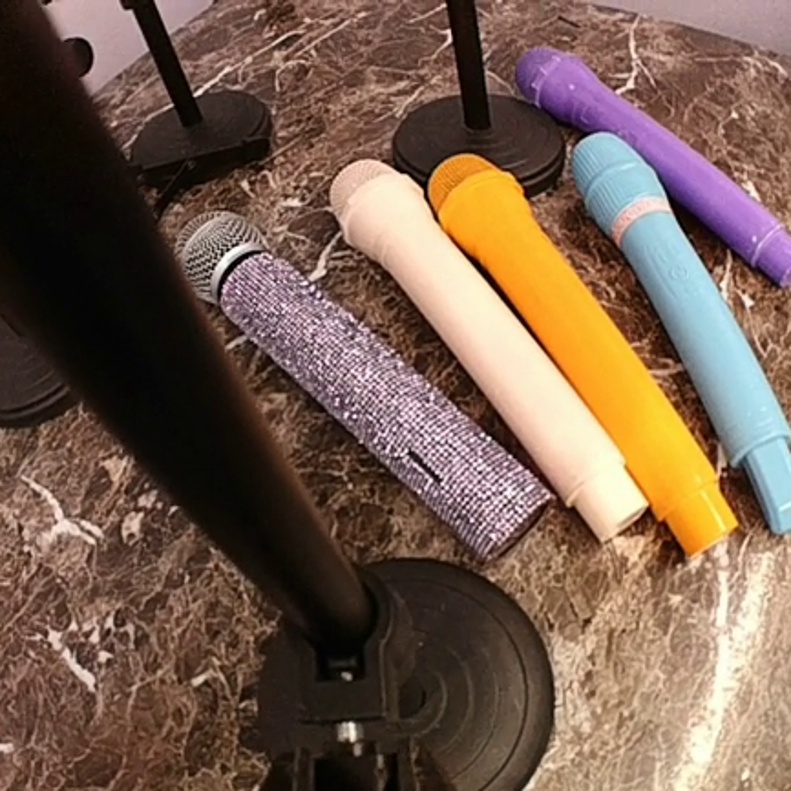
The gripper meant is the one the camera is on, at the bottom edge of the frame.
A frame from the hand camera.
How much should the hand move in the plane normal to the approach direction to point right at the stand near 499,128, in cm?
right: 9.5 centimeters, up: 12.3 centimeters
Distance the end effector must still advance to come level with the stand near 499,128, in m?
0.338 meters
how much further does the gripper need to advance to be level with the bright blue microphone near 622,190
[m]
0.250 meters
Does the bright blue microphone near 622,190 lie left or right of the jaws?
right
